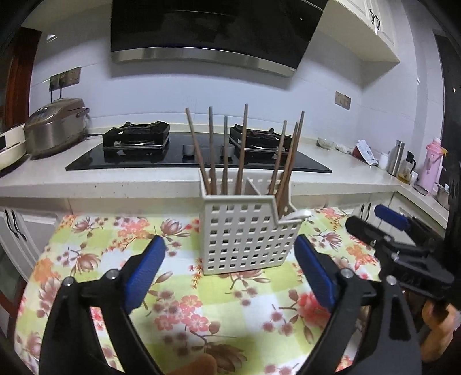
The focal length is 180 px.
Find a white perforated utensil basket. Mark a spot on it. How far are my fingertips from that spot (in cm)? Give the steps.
Where the fingertips would meet: pixel (229, 236), depth: about 13.1 cm
White perforated utensil basket: pixel (244, 234), depth: about 22.8 cm
Ahead = object depth - fingertip depth = 22.8 - 13.1 = 9.7 cm
Right of the fingertips: about 1.9 cm
Down from the fingertips: about 2.4 cm
Distance = sqrt(ahead^2 + right^2 + down^2) = sqrt(9.7^2 + 1.9^2 + 2.4^2) = 10.2 cm
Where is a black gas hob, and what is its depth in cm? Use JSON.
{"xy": [96, 158], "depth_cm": 39.0}
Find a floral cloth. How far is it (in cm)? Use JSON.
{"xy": [260, 320], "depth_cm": 19.4}
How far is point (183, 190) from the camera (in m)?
0.343
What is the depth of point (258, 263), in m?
0.268
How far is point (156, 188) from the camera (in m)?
0.328
